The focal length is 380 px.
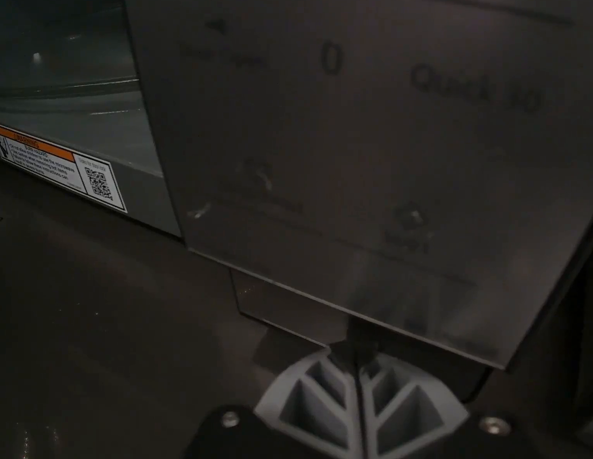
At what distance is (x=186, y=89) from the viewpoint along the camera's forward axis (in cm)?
7.1

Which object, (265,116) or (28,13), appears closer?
(265,116)

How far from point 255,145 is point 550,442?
131 mm

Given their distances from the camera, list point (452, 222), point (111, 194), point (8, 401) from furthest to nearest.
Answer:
point (111, 194), point (8, 401), point (452, 222)

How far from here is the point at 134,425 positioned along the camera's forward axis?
125mm

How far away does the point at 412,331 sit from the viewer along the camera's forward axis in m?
0.078

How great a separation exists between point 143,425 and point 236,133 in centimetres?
10.7

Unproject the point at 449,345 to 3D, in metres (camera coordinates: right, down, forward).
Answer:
(0.032, 0.024, 0.075)

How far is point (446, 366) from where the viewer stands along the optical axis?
0.091 metres

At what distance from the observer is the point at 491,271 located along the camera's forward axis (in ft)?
0.193

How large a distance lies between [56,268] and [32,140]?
0.075m

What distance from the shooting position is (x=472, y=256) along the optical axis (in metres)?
0.059

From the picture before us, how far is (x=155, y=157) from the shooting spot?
0.559ft

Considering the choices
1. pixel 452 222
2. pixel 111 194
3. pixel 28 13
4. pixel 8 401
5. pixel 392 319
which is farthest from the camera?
pixel 28 13

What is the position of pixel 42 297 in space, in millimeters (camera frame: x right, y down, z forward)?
(-117, 30, 172)

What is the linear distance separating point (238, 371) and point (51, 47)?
0.329m

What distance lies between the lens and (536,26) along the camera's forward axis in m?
0.037

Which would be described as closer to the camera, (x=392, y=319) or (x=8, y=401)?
(x=392, y=319)

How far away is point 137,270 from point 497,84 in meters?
0.174

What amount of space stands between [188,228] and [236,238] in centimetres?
1.5

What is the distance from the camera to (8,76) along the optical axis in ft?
0.863

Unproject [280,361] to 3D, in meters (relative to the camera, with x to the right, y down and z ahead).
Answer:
(-0.007, 0.049, 0.140)

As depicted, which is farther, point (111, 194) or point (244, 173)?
point (111, 194)
